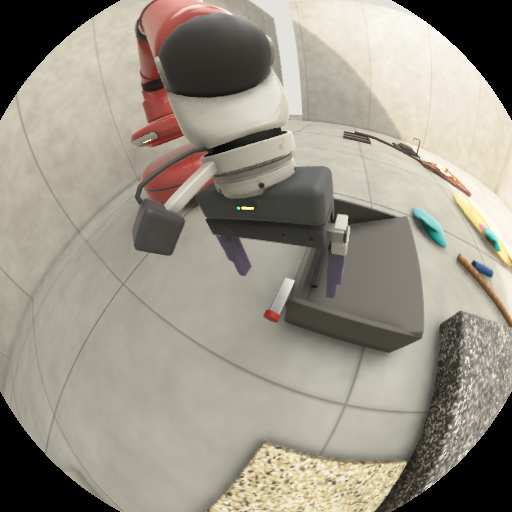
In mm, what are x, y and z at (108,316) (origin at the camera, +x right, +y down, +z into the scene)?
(-403, 165, 336)

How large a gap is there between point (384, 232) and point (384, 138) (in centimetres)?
217.0

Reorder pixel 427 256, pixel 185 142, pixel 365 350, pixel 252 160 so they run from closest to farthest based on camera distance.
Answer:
pixel 252 160, pixel 365 350, pixel 427 256, pixel 185 142

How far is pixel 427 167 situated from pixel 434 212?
2.780 ft

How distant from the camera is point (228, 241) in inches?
7.80

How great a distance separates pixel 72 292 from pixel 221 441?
0.731 m

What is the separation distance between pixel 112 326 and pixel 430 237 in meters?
0.971

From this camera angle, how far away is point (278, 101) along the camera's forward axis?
0.079 meters

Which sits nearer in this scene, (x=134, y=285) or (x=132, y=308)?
(x=132, y=308)

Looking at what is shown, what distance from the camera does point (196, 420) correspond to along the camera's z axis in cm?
19.1

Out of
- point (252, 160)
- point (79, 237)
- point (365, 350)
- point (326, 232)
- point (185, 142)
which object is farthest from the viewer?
point (185, 142)

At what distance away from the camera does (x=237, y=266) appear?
0.227 meters

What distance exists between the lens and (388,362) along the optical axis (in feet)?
0.690

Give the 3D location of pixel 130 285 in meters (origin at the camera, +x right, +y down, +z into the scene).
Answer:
(-0.353, 0.083, 0.398)

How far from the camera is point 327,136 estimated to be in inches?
47.30

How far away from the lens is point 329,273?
0.151 metres

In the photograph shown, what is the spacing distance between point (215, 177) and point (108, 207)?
4.040ft

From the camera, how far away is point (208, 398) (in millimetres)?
220

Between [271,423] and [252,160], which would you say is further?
[271,423]

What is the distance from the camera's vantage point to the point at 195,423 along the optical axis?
187 mm

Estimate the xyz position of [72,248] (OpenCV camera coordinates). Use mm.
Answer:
(-1087, -44, 621)

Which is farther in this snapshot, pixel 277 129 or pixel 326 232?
pixel 326 232

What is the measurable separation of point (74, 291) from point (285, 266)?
2.580 feet
